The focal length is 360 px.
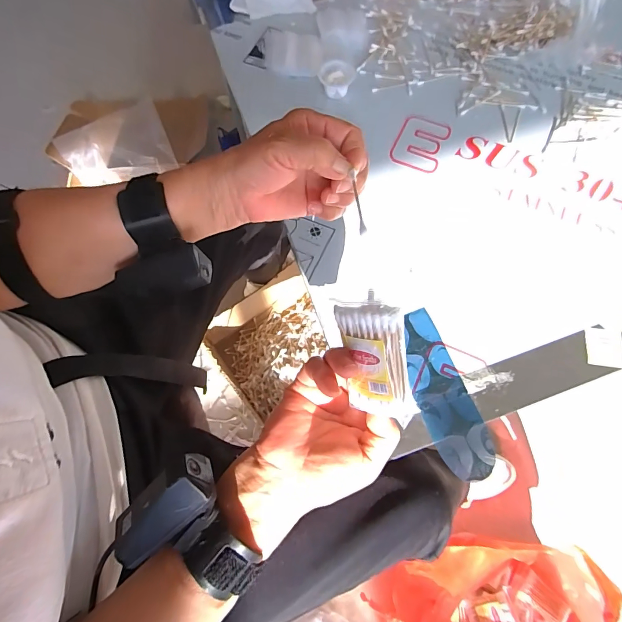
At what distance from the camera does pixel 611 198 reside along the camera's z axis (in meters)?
0.485

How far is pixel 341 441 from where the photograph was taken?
257 mm

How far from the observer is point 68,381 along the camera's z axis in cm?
28.3

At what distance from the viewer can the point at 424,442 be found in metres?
0.395

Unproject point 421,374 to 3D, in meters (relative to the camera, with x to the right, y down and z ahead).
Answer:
(0.129, 0.075, 0.423)

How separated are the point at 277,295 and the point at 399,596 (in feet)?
2.069

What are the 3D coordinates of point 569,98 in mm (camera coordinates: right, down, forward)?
(386, -318, 540)

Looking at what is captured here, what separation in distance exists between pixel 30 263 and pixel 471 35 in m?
0.693

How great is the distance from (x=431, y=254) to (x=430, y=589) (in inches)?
20.19

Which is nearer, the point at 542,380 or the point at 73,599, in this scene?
the point at 73,599

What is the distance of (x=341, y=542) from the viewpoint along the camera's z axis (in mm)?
329

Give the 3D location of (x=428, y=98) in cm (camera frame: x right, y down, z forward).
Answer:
(17.8, -32.3, 54.8)

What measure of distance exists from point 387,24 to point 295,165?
1.674 feet

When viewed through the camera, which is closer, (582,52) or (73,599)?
(73,599)

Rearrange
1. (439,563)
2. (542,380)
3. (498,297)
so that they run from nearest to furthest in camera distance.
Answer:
(542,380)
(498,297)
(439,563)

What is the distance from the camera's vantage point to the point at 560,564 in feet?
2.206

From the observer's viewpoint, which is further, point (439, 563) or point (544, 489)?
point (544, 489)

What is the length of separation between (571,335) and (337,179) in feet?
1.170

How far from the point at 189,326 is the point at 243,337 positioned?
46.2cm

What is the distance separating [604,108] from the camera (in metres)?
0.527

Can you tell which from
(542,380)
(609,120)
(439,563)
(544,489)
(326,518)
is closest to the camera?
(326,518)

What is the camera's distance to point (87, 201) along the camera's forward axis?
0.895 ft

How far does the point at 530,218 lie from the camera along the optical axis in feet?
1.587
